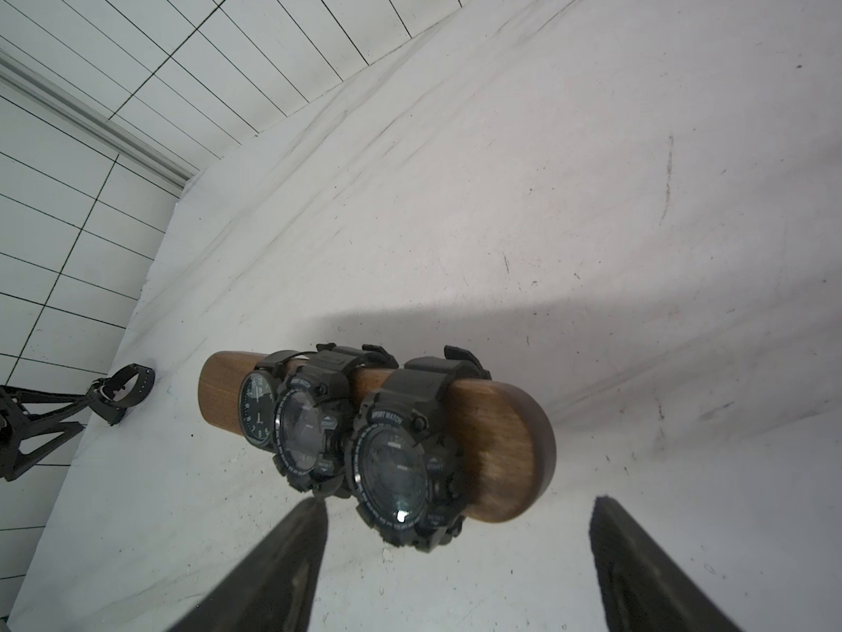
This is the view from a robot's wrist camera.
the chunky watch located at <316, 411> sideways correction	Left: 6.3 centimeters
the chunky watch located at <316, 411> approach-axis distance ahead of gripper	5.7 centimeters
